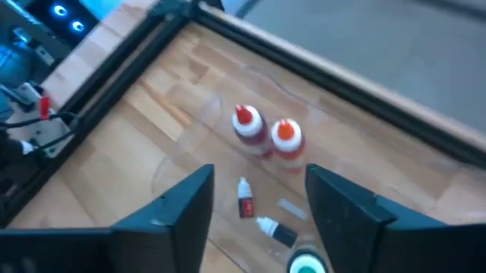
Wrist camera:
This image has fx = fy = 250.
Comparing the white cap at (244, 185) and the small red-labelled bottle at (250, 126), the object at the smaller distance from the gripper's fingertips is the small red-labelled bottle.
Compared with the jaws, the red-capped bottle at (287, 137) is further to the right in the image.
In this shot, the vertical image direction of the white cap at (244, 185) with respect to the red-capped bottle at (287, 137) is down.
